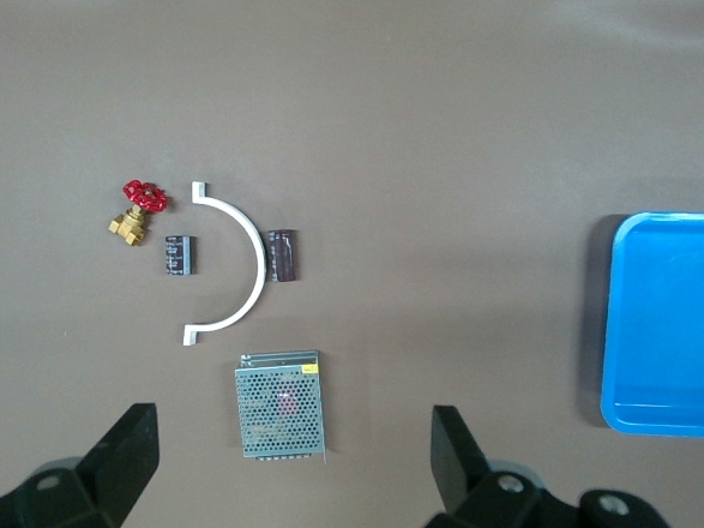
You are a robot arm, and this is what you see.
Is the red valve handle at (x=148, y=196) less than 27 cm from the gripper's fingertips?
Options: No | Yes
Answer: No
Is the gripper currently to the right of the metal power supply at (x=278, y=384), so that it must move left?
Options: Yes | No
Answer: Yes
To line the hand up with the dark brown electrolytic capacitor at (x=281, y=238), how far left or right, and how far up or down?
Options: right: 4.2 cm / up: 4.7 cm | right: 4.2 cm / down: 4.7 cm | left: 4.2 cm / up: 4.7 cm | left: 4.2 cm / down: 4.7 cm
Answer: left: 4.2 cm / up: 4.7 cm
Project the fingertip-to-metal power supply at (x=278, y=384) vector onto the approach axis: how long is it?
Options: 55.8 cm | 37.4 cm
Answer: 37.4 cm
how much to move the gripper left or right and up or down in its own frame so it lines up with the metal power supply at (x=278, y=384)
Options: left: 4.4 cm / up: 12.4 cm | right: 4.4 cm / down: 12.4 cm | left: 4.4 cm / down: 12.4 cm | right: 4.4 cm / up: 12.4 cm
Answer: left: 4.4 cm / down: 12.4 cm
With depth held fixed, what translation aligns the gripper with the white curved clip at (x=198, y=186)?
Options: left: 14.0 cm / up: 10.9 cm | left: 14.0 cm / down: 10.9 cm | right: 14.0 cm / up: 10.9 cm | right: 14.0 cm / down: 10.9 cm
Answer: left: 14.0 cm / up: 10.9 cm
